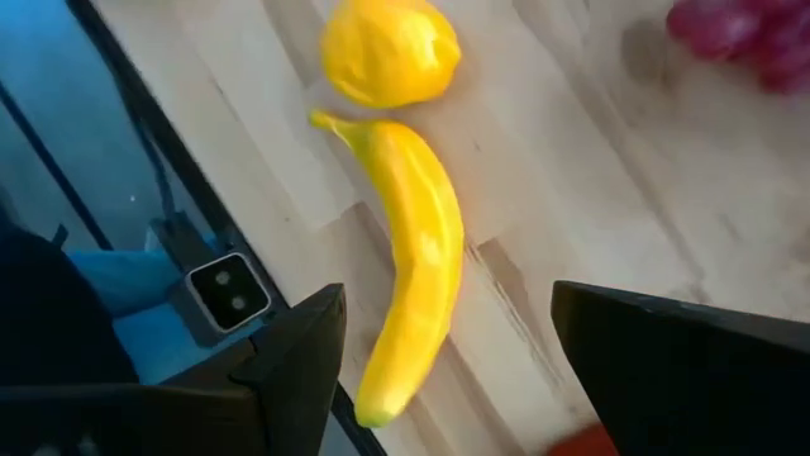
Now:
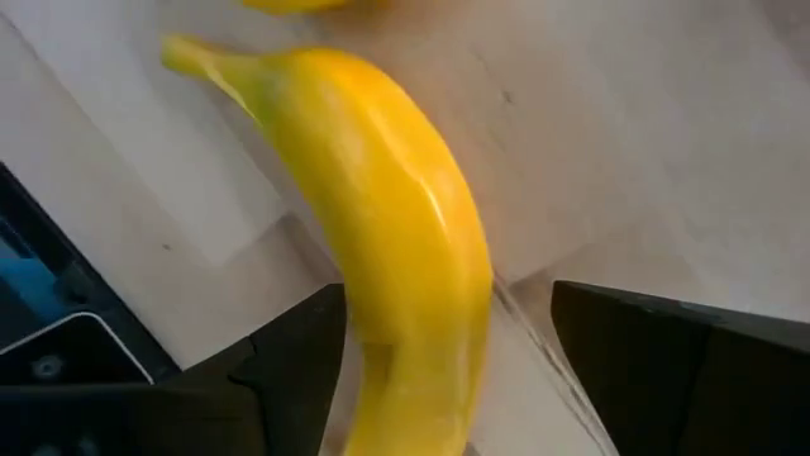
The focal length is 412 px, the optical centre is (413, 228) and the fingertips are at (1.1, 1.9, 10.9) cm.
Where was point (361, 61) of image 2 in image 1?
[406, 128]
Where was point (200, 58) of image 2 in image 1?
[329, 121]
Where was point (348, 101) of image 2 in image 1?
[399, 144]
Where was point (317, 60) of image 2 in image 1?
[387, 127]
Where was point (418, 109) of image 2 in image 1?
[432, 152]
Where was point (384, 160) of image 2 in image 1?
[416, 182]
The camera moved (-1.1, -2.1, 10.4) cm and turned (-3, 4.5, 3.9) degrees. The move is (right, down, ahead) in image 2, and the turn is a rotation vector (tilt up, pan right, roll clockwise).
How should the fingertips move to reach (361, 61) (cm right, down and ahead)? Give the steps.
Match in image 1: (406, 128)
Lens distortion: small
With the camera's turn undone = (406, 128) rotated by (3, -4.5, -3.9) degrees = (366, 106)
Shift in y = 106 - 61 = 45 px
Pixels from centre = 106 - 228 = -122 px
Depth = (focal length * move down - pixels from centre * move ahead) / shift = (412 * (-2.1) - (-122) * 10.4) / 45 = (-865.2 - (-1268.8)) / 45 = 403.6 / 45 = 9.0 cm
Right of the camera = (x - centre x) * depth / focal length = (361 - 413) * 9.0 / 412 = -1.1 cm
Down from the camera = (y - centre y) * depth / focal length = (61 - 228) * 9.0 / 412 = -3.6 cm
Offset = (right, down, depth) - fingertips = (-1.1, -3.6, 9.0) - (1.1, 1.9, 10.9) = (-2.2, -5.5, -1.9) cm
If I closed now, would that point be between the fingertips? no
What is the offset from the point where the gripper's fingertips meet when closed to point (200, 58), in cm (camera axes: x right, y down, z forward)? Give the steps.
Match in image 1: (329, 121)
Lens distortion: small
With the camera's turn undone = (329, 121) rotated by (3, -4.5, -3.9) degrees = (285, 103)
Shift in x = 285 - 200 = 85 px
Pixels from centre = 285 - 413 = -128 px
Depth = (focal length * move right - pixels from centre * move ahead) / shift = (412 * (-1.1) - (-128) * 10.4) / 85 = (-453.2 - (-1331.2)) / 85 = 878 / 85 = 10.3 cm
Right of the camera = (x - centre x) * depth / focal length = (200 - 413) * 10.3 / 412 = -5.3 cm
Down from the camera = (y - centre y) * depth / focal length = (58 - 228) * 10.3 / 412 = -4.3 cm
Offset = (right, down, depth) - fingertips = (-5.3, -4.3, 10.3) - (1.1, 1.9, 10.9) = (-6.4, -6.2, -0.6) cm
If I closed now, would that point be between the fingertips? no
